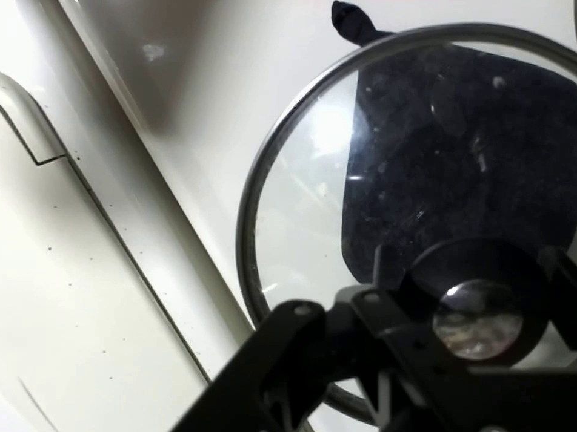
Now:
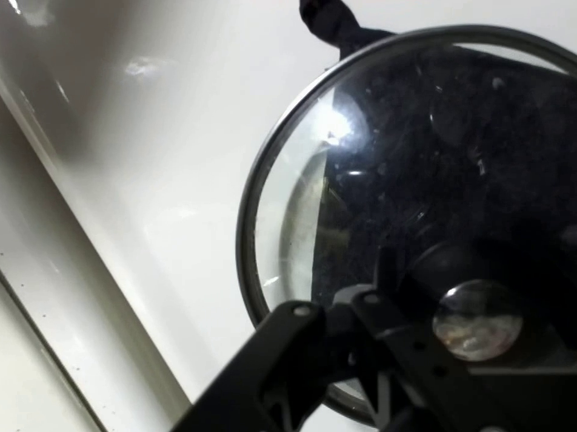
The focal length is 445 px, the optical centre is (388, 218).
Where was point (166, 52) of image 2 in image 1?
[232, 53]
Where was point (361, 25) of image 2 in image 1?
[377, 28]
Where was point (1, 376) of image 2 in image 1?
[112, 300]
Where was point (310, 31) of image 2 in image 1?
[341, 35]
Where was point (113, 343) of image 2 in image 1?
[192, 276]
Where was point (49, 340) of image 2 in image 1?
[145, 273]
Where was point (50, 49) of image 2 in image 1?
[147, 53]
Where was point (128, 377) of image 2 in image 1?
[204, 302]
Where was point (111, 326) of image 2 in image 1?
[191, 262]
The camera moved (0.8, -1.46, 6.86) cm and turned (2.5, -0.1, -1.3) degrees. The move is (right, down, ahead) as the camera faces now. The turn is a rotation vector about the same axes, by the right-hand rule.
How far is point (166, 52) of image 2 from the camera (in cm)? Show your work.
Match in image 1: (232, 53)
Lens distortion: small
Without the rotation = (232, 53) rotated by (-2.5, 0.1, 1.3) degrees = (239, 71)
Shift in x = 239 - 166 = 73 px
Pixels from centre = 239 - 388 = -149 px
Depth = (focal length · move right - pixels from centre · move ahead) / shift = (445 · 0.8 - (-149) · 6.86) / 73 = (356 - (-1022.14)) / 73 = 1378.14 / 73 = 18.9 cm
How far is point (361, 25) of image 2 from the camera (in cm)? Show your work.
Match in image 1: (377, 28)
Lens distortion: small
Without the rotation = (377, 28) rotated by (-2.5, 0.1, 1.3) degrees = (382, 50)
Shift in y = 50 - 25 = 25 px
Pixels from centre = 50 - 218 = -168 px
Depth = (focal length · move down - pixels from centre · move ahead) / shift = (445 · (-1.46) - (-168) · 6.86) / 25 = (-649.7 - (-1152.48)) / 25 = 502.78 / 25 = 20.1 cm
